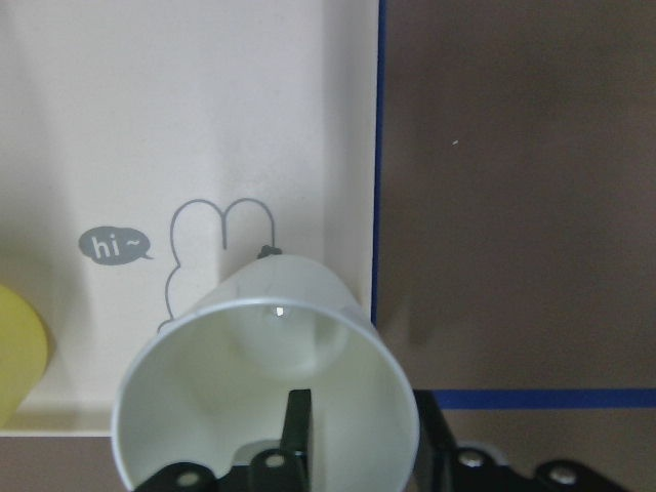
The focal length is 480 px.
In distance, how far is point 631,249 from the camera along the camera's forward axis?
200 millimetres

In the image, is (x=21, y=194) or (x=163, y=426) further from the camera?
(x=21, y=194)

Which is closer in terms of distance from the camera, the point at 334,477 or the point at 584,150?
the point at 334,477

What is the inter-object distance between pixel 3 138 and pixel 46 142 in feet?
0.05

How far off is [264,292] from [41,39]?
5.30 inches

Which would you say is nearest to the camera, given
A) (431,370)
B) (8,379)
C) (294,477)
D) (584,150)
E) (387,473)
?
(294,477)

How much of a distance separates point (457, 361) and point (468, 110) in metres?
0.11

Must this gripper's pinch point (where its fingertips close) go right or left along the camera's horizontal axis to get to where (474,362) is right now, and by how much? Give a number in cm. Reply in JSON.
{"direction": "right", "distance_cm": 5.1}

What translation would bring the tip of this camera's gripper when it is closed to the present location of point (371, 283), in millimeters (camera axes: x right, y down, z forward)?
(4, -43, 35)

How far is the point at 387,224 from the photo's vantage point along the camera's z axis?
195 mm

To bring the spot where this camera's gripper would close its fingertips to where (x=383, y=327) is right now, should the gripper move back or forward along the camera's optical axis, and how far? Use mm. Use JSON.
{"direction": "forward", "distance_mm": 46}

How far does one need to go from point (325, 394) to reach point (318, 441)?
24 millimetres

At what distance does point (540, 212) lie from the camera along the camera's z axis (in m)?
0.20

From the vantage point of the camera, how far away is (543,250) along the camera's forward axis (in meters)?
0.20

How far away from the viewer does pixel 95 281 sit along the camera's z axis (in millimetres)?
196

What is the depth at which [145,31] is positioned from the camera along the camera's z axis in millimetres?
173

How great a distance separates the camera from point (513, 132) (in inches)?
7.36

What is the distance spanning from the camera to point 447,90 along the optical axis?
18.3 cm

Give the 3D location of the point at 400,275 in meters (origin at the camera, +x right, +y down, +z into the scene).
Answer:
(0.029, 0.011, 0.200)

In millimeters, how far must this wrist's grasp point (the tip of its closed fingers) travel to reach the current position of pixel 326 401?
23

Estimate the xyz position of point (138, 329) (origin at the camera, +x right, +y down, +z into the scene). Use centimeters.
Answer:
(-8.1, 3.5, 20.1)

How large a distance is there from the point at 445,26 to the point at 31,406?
0.23m

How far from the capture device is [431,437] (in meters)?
0.13

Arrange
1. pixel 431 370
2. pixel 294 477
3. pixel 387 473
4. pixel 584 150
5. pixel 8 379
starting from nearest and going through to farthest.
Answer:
1. pixel 294 477
2. pixel 387 473
3. pixel 8 379
4. pixel 584 150
5. pixel 431 370

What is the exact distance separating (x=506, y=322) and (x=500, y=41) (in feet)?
0.37

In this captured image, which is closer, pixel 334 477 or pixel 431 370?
pixel 334 477

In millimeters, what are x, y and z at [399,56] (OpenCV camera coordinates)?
(26, -72, 179)
